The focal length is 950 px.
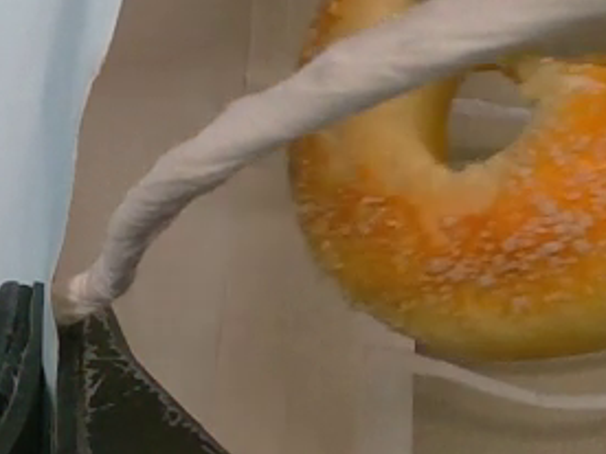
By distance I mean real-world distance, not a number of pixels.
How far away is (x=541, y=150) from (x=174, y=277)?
0.139 meters

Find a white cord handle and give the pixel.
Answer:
(477, 14)

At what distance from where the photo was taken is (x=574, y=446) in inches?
11.57

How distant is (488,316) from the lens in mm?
169

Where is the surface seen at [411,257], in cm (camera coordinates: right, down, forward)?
(1.8, 0.5, 17.3)

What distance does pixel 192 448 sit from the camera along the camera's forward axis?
8.4 centimetres

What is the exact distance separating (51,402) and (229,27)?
199 mm

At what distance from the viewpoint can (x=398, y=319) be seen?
0.177 metres

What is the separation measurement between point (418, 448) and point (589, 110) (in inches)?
6.02

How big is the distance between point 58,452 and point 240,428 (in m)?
0.203

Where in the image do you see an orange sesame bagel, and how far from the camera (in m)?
(534, 200), 0.165 m

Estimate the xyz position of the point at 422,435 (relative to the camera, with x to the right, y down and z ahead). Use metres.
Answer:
(0.032, 0.060, 0.292)

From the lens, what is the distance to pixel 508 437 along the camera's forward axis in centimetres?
29.3

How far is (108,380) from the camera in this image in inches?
3.91

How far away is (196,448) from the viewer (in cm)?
8.5

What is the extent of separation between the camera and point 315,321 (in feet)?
0.941
